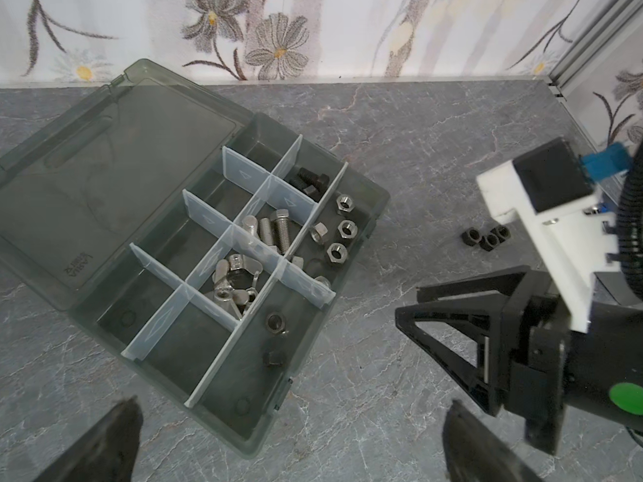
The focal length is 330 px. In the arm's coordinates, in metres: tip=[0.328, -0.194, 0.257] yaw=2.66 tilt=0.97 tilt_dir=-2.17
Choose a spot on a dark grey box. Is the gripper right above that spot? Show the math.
Dark grey box: at (259, 429)
Spot straight below the gripper: (241, 421)
Gap right in the picture ~ 0.014 m
Gap up in the picture ~ -0.006 m
Picture right, in the arm's axes = (cos(yaw), sin(yaw)) = (cos(2.66), sin(2.66)) = (-0.886, 0.463)
Picture up, in the arm's axes = (-sin(yaw), cos(yaw)) = (-0.463, -0.886)
Move = gap right * picture right + gap up * picture up = 0.014 * (-0.886, 0.463) + (-0.006) * (-0.463, -0.886) = (-0.010, 0.012) m
Target = tip + move = (0.328, -0.194) + (-0.010, 0.012) = (0.318, -0.182) m
Length of the move = sqrt((-0.010)**2 + 0.012**2) = 0.016 m
Lined up (within 0.02 m)? 0.016 < 0.02, so yes
